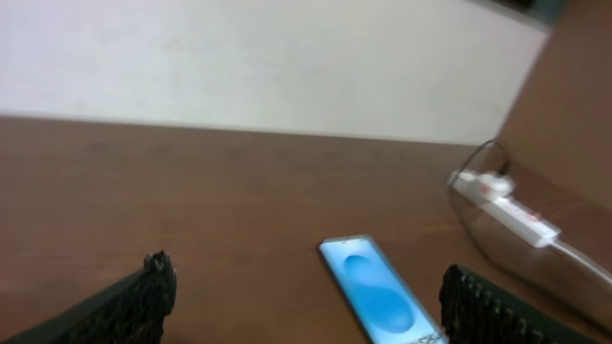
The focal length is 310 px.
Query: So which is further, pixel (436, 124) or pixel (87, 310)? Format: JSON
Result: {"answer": "pixel (436, 124)"}
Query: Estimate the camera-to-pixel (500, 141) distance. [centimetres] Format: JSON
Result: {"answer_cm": 100.8}
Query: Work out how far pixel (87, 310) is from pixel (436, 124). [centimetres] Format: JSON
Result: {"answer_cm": 90.2}
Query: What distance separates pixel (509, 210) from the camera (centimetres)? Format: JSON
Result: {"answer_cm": 54.9}
